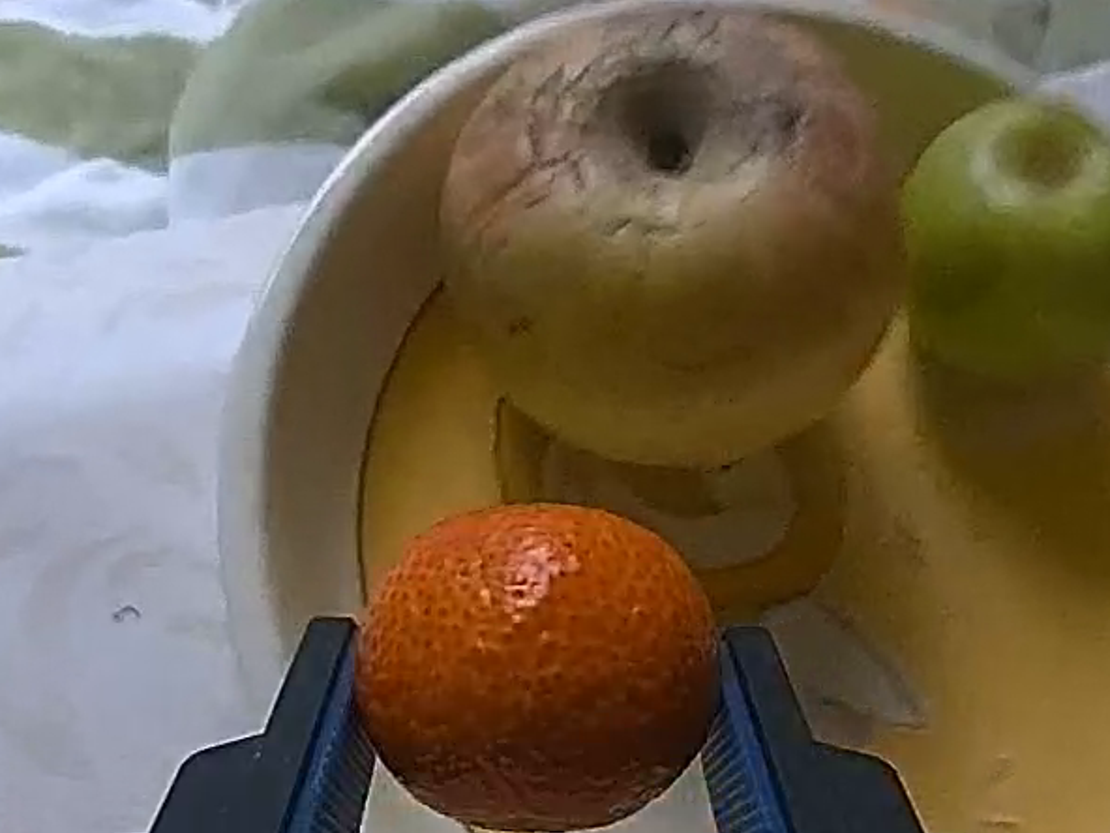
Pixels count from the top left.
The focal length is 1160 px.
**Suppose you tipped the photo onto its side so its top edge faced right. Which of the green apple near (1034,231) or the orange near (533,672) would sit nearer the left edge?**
the orange

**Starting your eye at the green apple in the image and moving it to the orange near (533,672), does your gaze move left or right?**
left

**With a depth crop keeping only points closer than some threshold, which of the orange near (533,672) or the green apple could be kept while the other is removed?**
the orange

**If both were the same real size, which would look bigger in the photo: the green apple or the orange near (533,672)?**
the orange

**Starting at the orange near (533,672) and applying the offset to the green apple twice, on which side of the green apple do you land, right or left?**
right

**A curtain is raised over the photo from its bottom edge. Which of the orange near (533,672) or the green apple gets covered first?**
the orange

